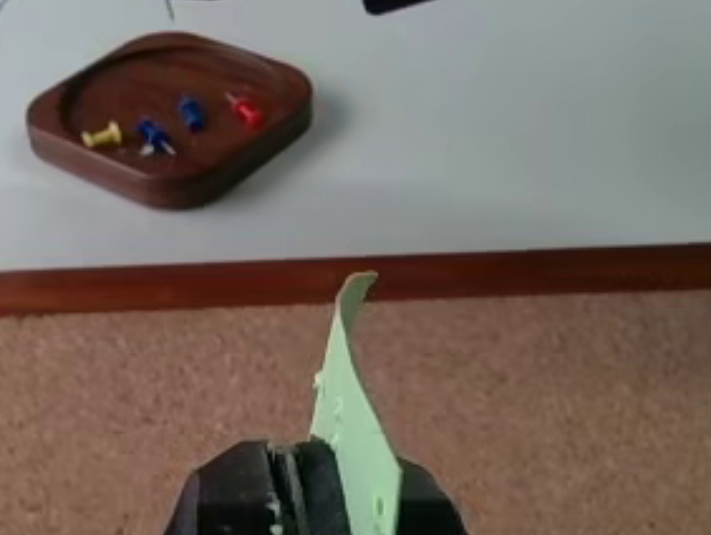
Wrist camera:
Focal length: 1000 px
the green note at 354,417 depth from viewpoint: 8 cm
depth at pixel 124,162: 35 cm
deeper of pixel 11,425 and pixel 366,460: pixel 11,425
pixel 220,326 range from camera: 28 cm
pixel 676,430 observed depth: 26 cm
